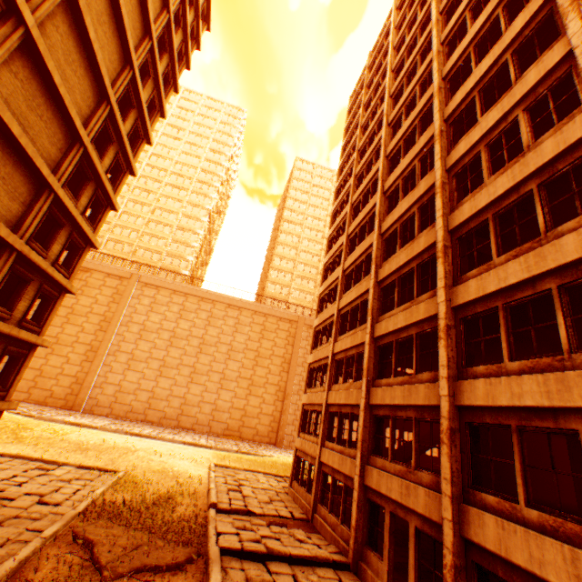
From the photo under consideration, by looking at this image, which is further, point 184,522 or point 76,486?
point 76,486

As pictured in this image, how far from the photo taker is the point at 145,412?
1426 inches

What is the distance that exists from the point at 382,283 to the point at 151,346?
113ft

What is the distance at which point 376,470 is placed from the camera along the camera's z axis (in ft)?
36.1

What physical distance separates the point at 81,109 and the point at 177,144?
55961mm

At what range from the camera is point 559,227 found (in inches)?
271

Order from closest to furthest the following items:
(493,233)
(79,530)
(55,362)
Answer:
(493,233) → (79,530) → (55,362)

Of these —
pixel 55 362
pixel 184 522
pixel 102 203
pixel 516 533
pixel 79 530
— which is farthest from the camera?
pixel 55 362

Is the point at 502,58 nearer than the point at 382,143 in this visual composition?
Yes

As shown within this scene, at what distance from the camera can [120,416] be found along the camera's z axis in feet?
116

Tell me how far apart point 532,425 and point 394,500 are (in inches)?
225

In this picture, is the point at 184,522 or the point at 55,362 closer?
the point at 184,522

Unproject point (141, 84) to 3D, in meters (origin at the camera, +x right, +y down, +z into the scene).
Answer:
(-9.03, -12.49, 17.56)

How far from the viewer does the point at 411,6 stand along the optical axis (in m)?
23.1

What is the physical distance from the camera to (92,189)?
16.2 metres

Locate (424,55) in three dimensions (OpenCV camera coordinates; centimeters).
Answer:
(852, -1509, 1861)

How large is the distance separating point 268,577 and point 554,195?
47.2 feet

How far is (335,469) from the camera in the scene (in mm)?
14438

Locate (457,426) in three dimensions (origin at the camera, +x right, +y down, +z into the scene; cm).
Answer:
(466, 380, 812)

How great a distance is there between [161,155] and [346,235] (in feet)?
179

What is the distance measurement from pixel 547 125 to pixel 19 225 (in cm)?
2006

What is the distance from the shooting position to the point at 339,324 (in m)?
19.2

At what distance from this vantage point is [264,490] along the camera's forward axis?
19.0 meters
